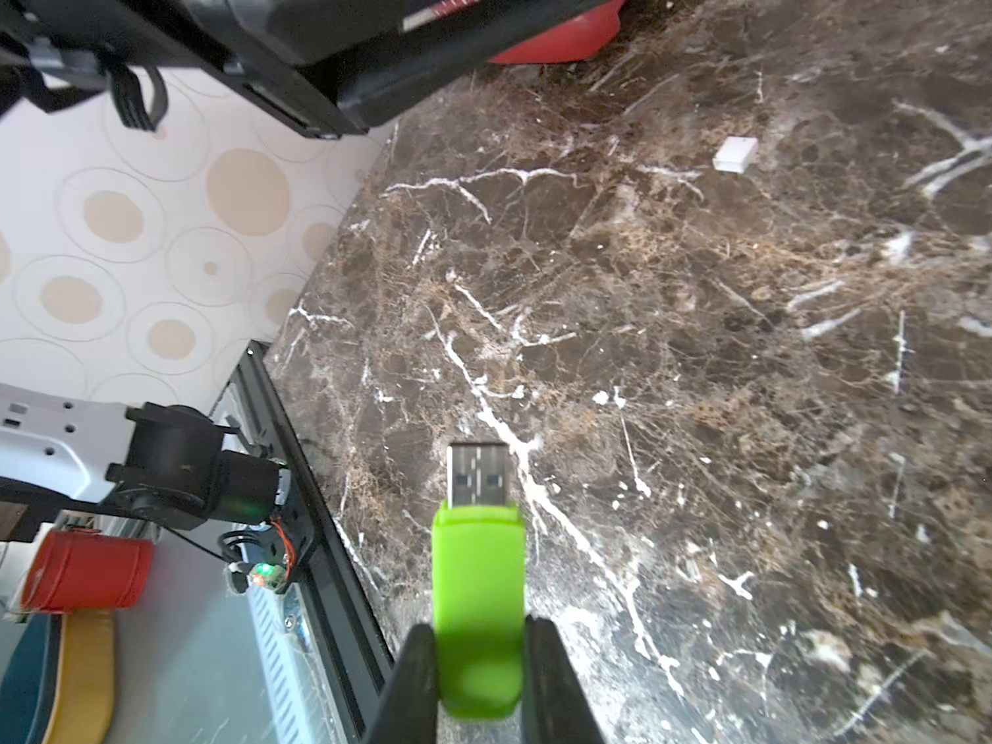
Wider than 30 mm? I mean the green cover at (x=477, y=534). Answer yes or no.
No
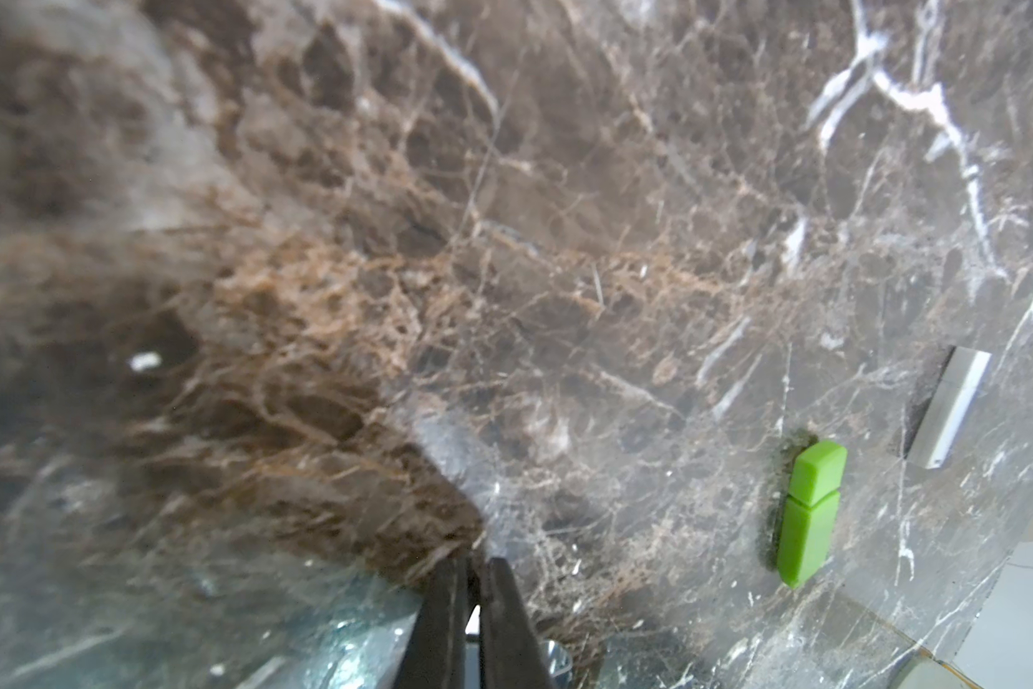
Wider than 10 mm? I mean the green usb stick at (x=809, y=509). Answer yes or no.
Yes
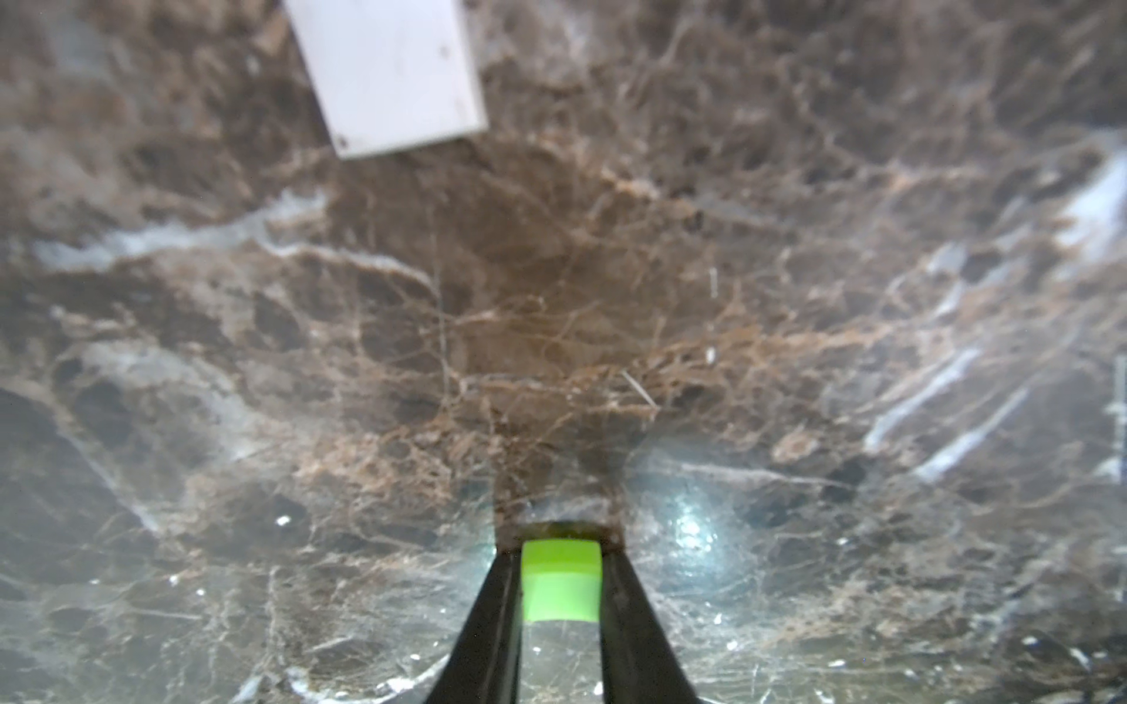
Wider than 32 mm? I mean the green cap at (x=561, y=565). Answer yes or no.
No
